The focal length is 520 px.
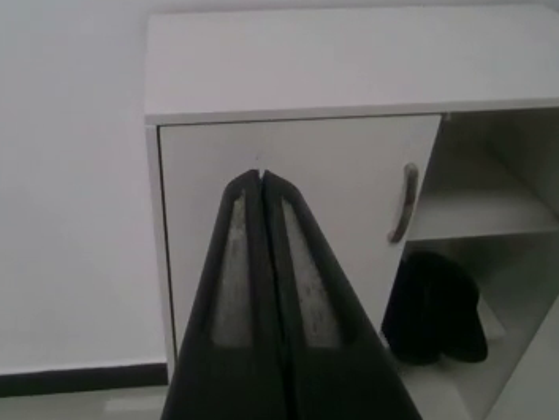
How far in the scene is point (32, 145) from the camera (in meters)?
0.640

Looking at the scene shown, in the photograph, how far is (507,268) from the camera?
0.742 metres

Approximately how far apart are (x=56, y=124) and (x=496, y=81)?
492 mm

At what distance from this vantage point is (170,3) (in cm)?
57.5

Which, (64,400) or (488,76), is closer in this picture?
(488,76)

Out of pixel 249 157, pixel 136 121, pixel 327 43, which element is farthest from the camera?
pixel 136 121

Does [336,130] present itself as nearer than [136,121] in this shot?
Yes

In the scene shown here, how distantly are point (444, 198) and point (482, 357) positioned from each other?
22.6cm

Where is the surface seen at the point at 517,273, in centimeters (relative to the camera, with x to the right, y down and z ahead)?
(30.8, 8.3, 72.0)

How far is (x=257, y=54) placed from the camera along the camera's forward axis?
473 mm

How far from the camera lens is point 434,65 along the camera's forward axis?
1.552ft

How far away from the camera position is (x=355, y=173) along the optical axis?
44.0 cm

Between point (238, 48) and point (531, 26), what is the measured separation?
326 mm

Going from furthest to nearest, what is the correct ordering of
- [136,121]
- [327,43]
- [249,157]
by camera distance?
1. [136,121]
2. [327,43]
3. [249,157]

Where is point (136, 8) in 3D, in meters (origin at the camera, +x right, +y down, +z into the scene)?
(-0.161, -0.226, 0.569)

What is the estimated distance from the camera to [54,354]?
0.890m

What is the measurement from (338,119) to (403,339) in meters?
0.407

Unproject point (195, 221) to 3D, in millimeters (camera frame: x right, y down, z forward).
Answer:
(-71, 9, 428)

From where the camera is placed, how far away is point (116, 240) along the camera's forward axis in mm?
759

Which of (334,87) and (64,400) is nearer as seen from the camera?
(334,87)

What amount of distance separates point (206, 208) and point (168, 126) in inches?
3.20

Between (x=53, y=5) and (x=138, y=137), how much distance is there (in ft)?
0.608

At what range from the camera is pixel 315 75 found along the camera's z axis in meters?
0.438
